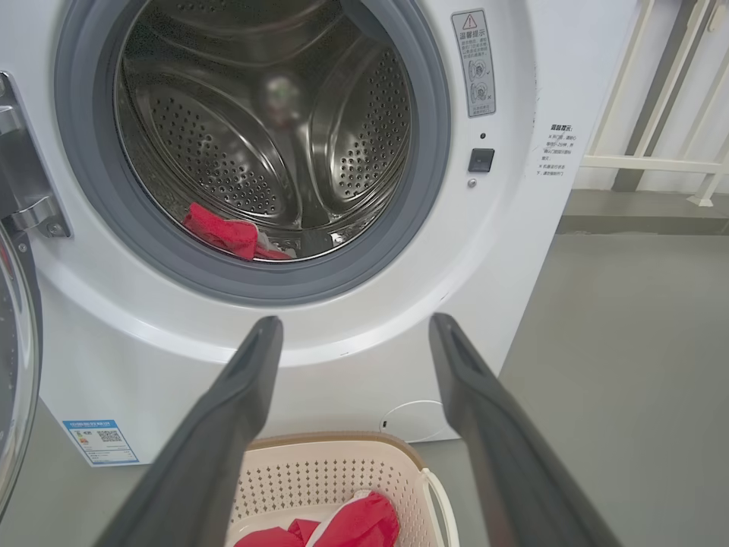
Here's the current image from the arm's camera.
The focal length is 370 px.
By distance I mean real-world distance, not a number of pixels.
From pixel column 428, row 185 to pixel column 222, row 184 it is 484 mm.
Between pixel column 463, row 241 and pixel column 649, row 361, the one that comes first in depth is pixel column 463, row 241.
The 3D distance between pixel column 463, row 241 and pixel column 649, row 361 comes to 716 mm.
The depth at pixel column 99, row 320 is 378 mm.
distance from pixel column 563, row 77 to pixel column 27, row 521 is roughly 845 mm
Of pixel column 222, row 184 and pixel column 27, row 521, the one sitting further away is pixel column 222, row 184.
